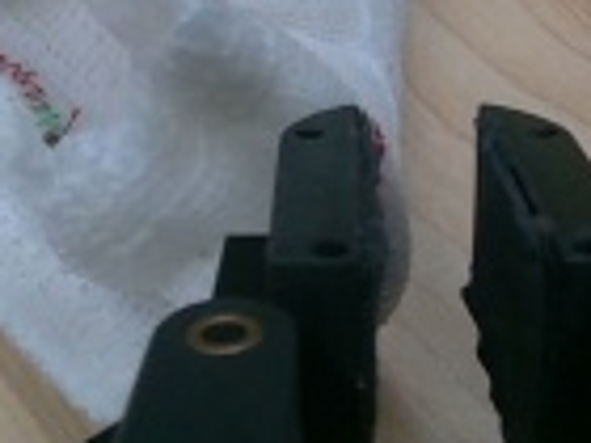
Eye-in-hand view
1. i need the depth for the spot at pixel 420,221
5.5in
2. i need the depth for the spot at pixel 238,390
2.5in
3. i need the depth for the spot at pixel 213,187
4.4in
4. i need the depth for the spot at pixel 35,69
5.0in
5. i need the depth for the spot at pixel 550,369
3.0in
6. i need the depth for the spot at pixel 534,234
3.1in
